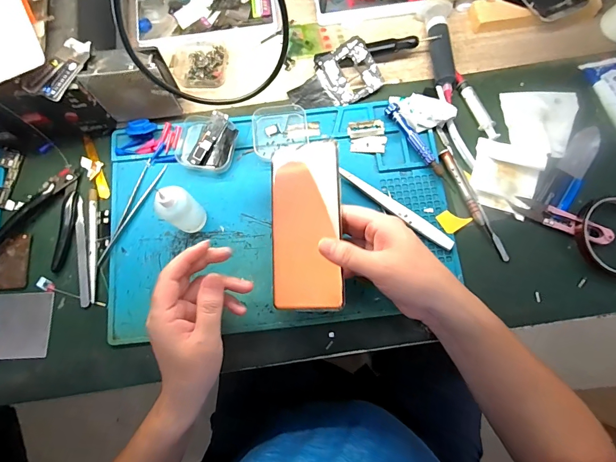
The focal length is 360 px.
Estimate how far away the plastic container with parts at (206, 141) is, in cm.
41.3
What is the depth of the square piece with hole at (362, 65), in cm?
43.2
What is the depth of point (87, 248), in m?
0.394
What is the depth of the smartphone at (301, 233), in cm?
35.0
